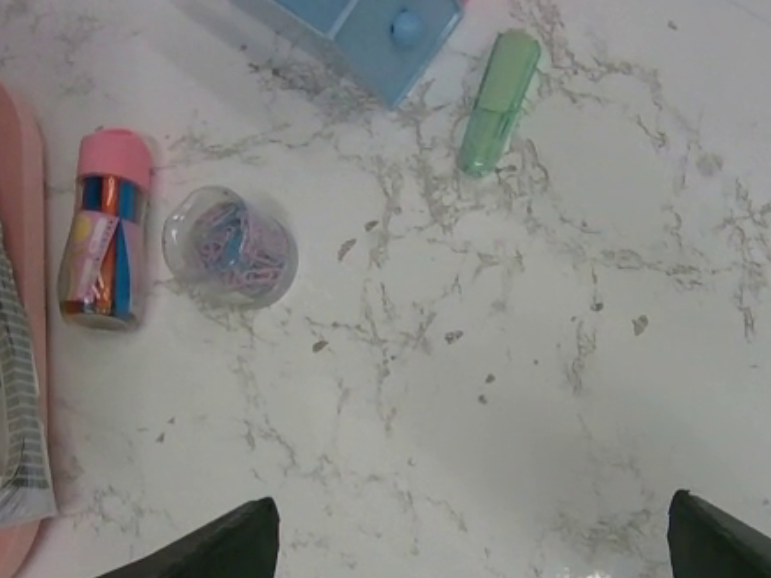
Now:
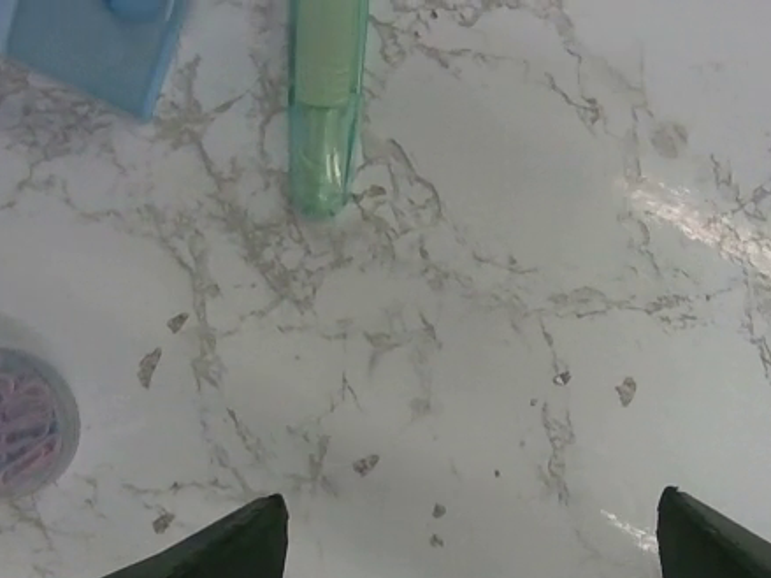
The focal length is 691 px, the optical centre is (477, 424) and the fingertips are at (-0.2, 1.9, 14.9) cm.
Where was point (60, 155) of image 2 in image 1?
[341, 122]
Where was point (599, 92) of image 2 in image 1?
[668, 129]
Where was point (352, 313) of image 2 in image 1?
[474, 238]
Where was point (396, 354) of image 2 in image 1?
[493, 269]
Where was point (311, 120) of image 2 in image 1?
[483, 118]
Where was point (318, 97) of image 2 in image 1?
[490, 104]
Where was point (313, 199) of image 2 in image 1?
[471, 164]
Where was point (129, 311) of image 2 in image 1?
[346, 214]
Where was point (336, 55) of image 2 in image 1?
[508, 81]
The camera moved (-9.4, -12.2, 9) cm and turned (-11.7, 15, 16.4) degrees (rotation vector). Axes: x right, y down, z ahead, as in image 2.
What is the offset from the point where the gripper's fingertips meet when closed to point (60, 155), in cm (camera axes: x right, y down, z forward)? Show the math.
Same point in image 1: (341, 122)
Lens distortion: small
Corrected for the turn = (341, 122) rotated by (11.7, -15, -16.4) degrees = (-20, -18)
Disparity in y = -18 - 155 = -173 px
Pixels from centre = -18 - 424 = -442 px
Depth = (focal length × move down - pixels from centre × move ahead) / disparity = (691 × (-12.2) - (-442) × 9) / (-173) = (-8430.2 - (-3978)) / (-173) = -4452.2 / (-173) = 25.7 cm
Right of the camera ≈ -15.7 cm
Down from the camera ≈ -10.1 cm
Offset = (right, down, depth) - fingertips = (-15.7, -10.1, 25.7) - (-0.2, 1.9, 14.9) = (-15.5, -12.0, 10.8) cm
Between the fingers? no
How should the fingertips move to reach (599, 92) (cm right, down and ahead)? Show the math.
Same point in image 1: (668, 129)
Lens distortion: small
Corrected for the turn = (668, 129) rotated by (11.7, -15, -16.4) degrees = (375, -68)
Disparity in x = 375 - 599 = -224 px
Pixels from centre = 375 - 477 = -102 px
Depth = (focal length × move right - pixels from centre × move ahead) / disparity = (691 × (-9.4) - (-102) × 9) / (-224) = (-6495.4 - (-918)) / (-224) = -5577.4 / (-224) = 24.9 cm
Right of the camera ≈ 4.5 cm
Down from the camera ≈ -12.1 cm
Offset = (right, down, depth) - fingertips = (4.5, -12.1, 24.9) - (-0.2, 1.9, 14.9) = (4.7, -14.0, 10.0) cm
Between the fingers? no
